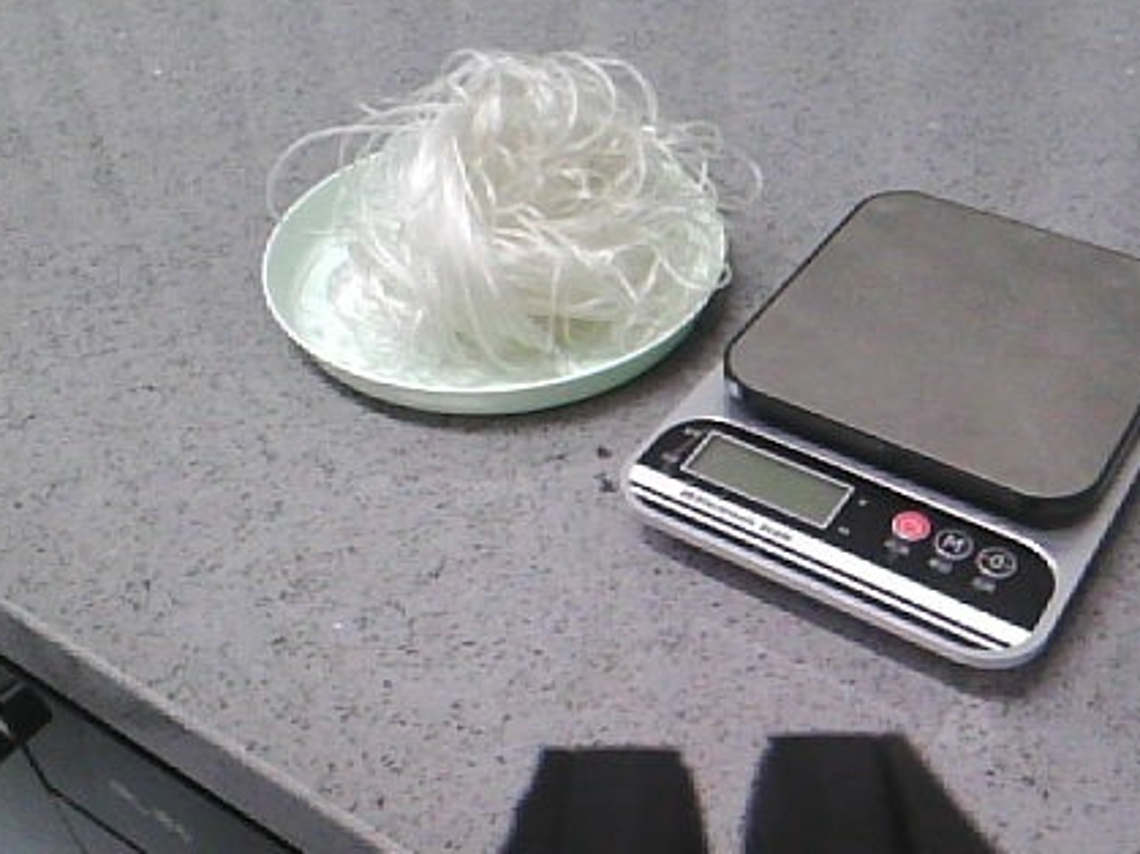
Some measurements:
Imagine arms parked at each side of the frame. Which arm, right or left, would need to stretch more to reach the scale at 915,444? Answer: Left
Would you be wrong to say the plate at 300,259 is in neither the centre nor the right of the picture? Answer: No
